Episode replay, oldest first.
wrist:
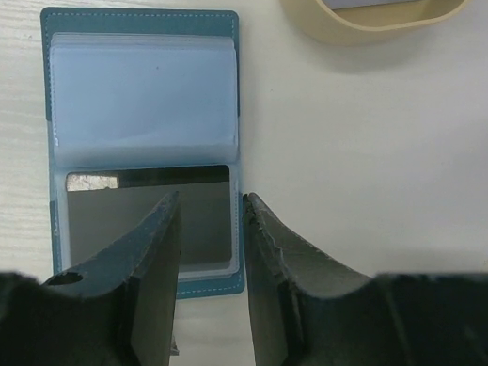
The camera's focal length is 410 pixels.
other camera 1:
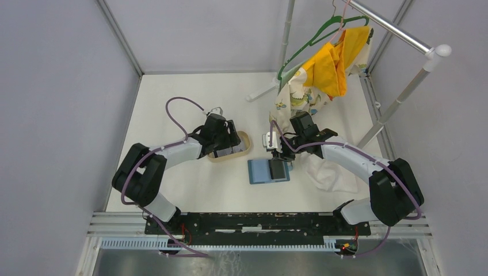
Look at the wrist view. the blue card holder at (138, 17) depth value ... 215 millimetres
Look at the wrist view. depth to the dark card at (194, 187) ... 218 millimetres
